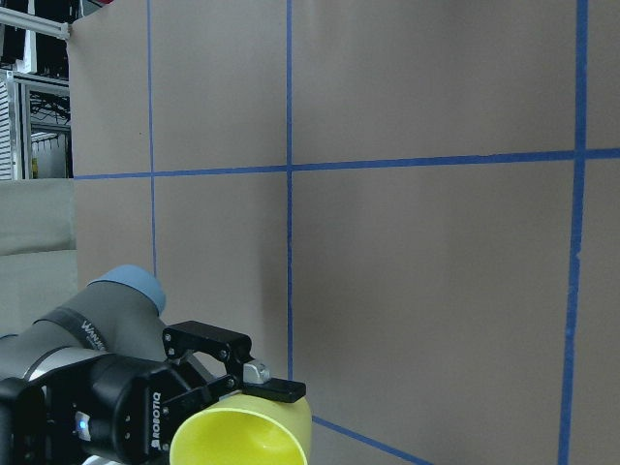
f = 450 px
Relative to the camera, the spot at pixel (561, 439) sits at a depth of 19.0 inches.
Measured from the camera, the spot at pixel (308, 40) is 26.3 inches away.
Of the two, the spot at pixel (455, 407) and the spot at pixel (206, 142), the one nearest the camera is the spot at pixel (455, 407).
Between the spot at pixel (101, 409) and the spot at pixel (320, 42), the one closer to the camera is the spot at pixel (101, 409).
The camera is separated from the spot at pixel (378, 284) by 24.3 inches.
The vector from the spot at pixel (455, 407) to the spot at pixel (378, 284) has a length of 7.1 inches.
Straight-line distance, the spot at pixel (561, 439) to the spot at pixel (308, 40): 24.0 inches.
